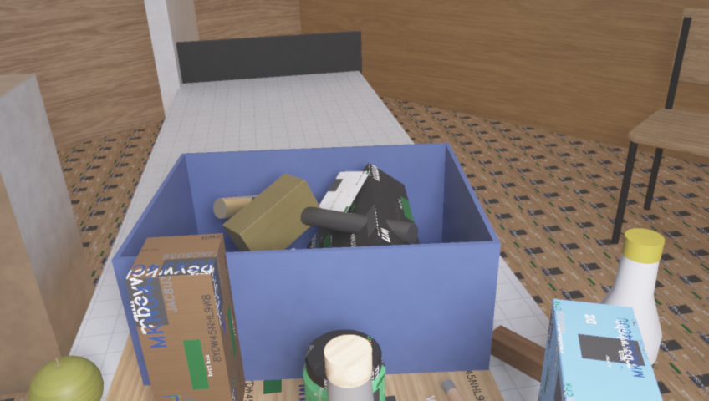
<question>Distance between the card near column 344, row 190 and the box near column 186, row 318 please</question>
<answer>Approximately 31.0 centimetres.</answer>
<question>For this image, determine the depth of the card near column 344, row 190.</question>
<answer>Approximately 77.3 centimetres.</answer>
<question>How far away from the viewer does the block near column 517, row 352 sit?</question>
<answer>Approximately 65.8 centimetres.</answer>
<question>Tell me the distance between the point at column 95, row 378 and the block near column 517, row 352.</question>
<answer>Approximately 46.4 centimetres.</answer>
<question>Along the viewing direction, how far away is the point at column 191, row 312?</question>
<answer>Approximately 52.0 centimetres.</answer>
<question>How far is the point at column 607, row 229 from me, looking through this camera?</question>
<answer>Approximately 239.6 centimetres.</answer>
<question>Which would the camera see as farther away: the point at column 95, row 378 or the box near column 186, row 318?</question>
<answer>The point at column 95, row 378.</answer>
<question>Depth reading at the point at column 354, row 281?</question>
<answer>Approximately 60.9 centimetres.</answer>
